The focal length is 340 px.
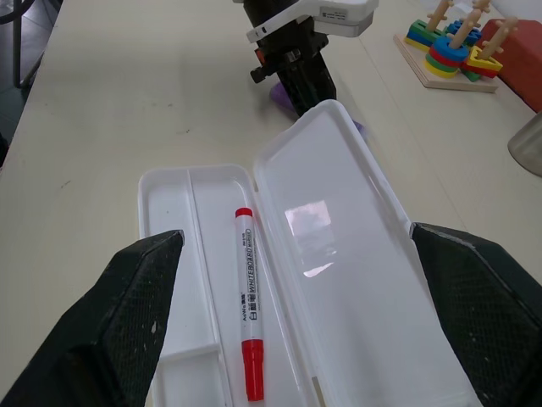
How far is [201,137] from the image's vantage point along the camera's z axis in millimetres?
308

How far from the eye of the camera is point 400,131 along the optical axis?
39.1cm

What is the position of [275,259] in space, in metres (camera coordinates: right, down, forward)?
(0.006, 0.041, 0.247)

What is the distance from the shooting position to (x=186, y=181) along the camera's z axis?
0.274 m

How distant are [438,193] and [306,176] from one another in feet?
0.588

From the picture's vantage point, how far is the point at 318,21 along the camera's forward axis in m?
0.268

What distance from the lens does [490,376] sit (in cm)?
6.7

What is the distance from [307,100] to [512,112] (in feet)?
1.178

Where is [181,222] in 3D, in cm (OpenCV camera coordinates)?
(-6.4, 1.4, 25.1)

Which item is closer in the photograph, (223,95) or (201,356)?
(201,356)

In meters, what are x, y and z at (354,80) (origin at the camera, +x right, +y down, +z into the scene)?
(0.112, -0.157, 0.427)

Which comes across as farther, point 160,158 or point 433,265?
point 160,158

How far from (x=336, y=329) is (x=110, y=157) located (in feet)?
0.714

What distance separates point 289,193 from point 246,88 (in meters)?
0.165

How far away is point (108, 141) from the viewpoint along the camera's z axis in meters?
0.283

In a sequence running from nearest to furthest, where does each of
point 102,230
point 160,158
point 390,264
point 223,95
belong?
point 390,264
point 102,230
point 160,158
point 223,95

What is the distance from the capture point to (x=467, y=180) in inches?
14.58

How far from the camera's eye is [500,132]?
1.460 feet

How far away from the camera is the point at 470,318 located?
0.241ft

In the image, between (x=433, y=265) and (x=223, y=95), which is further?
(x=223, y=95)

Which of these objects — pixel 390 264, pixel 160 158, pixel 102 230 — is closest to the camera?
pixel 390 264

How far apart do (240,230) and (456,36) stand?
1.393 feet

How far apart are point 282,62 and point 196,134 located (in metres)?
0.103
